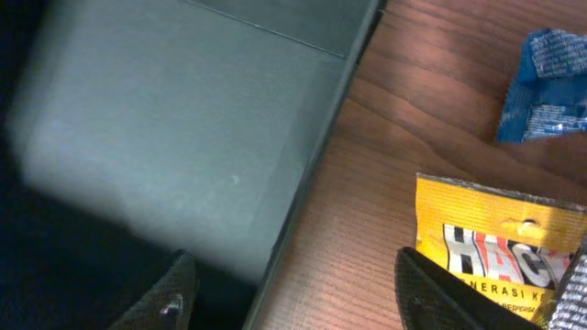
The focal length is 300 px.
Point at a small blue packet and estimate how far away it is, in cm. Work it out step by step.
Location: (545, 113)
Edge pixels: (542, 30), (542, 137)
Apparent span = 137 − 30 = 107 px
Real span ≈ 5.2 cm
Distance from the camera = focal length × real span / apparent span = 300 × 5.2 / 107 = 14.6 cm
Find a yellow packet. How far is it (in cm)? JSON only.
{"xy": [500, 235], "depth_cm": 14.3}
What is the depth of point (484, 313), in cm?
5.7
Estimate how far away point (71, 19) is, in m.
0.187
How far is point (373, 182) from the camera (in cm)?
17.6
